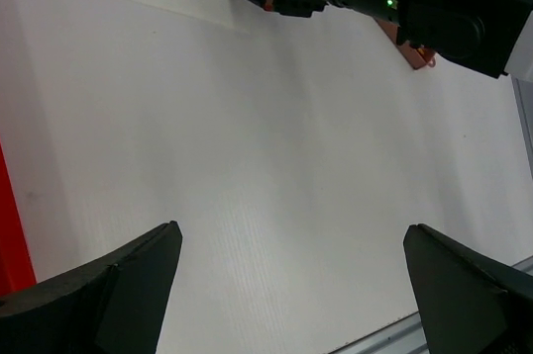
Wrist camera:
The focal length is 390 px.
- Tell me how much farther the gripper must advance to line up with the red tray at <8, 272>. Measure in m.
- Looks like 0.032 m.
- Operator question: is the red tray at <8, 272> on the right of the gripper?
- No
